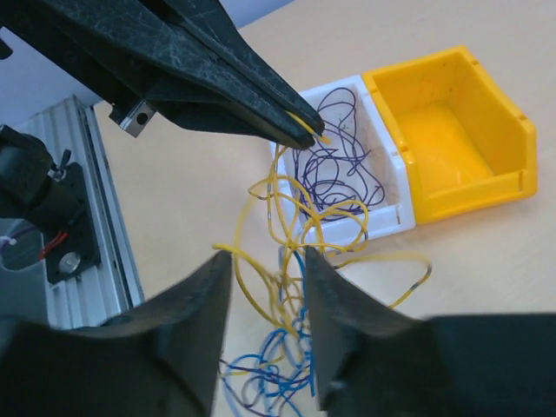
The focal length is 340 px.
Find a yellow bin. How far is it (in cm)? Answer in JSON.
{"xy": [466, 143], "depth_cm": 40.2}
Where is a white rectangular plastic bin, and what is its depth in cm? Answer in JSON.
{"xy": [377, 161], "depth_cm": 37.0}
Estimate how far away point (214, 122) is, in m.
0.166
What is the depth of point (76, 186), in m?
0.504
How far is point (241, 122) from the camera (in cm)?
15.8
